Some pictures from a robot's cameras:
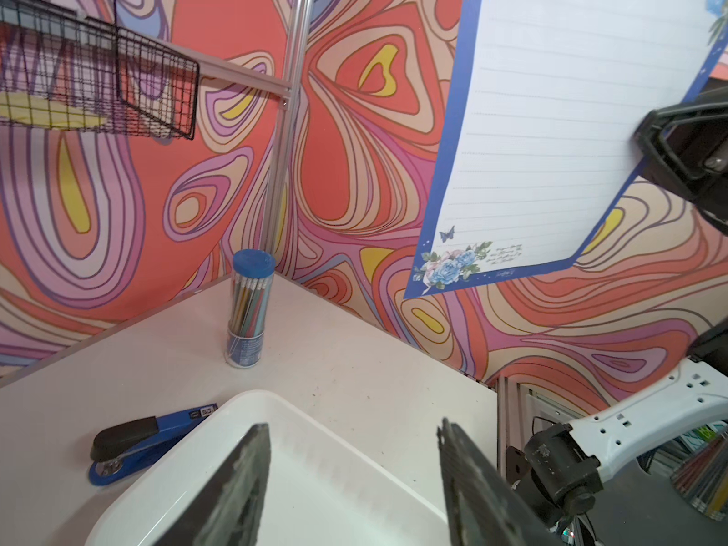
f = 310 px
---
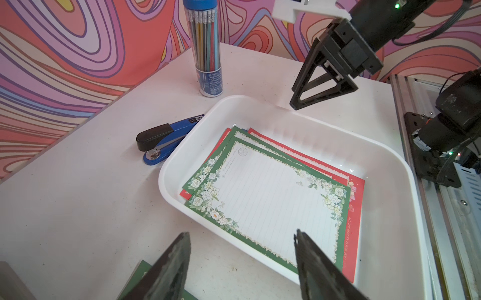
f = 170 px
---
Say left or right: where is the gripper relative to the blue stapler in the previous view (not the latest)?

right

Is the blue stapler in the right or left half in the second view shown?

left

